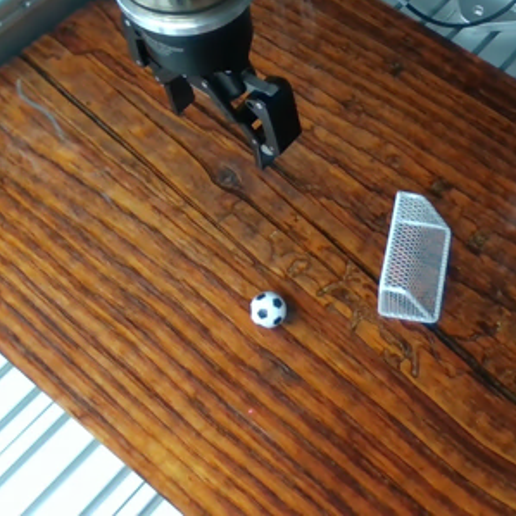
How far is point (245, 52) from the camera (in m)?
0.542
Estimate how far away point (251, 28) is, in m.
0.540
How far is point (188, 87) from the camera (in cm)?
65.1
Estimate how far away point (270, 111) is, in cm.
54.6
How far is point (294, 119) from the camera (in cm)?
57.5
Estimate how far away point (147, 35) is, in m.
0.515
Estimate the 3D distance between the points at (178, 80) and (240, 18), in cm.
13.7
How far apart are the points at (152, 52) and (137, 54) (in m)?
0.093
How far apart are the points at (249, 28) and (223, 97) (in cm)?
5.6
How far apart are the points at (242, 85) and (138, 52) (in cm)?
11.1
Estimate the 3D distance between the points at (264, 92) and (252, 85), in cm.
1.3
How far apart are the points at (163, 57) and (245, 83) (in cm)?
5.8
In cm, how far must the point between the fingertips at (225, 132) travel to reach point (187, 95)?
4.5
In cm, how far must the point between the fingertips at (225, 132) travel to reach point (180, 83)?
5.2
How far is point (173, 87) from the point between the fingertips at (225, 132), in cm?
5.4
